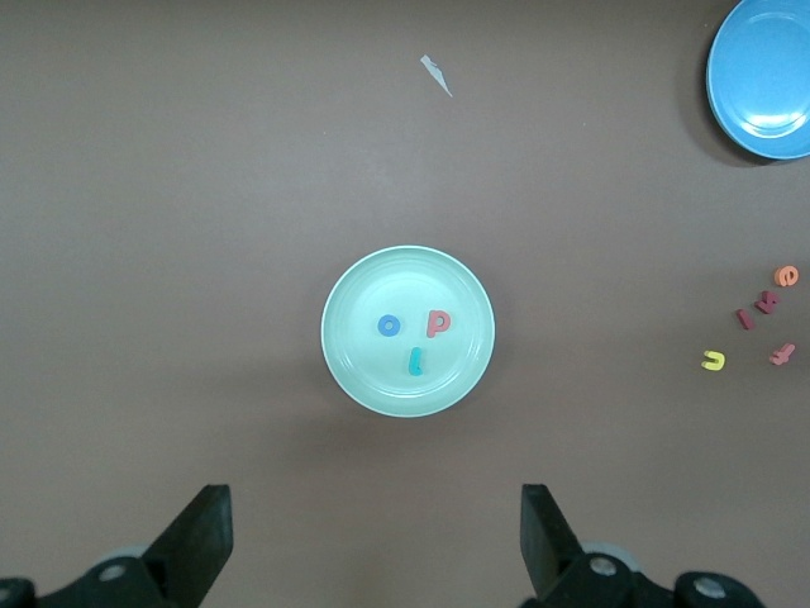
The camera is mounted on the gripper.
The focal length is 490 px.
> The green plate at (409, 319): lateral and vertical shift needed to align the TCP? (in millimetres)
10 mm to the right / 14 mm up
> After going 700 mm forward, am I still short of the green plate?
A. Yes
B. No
B.
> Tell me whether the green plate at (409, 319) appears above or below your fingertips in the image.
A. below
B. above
B.
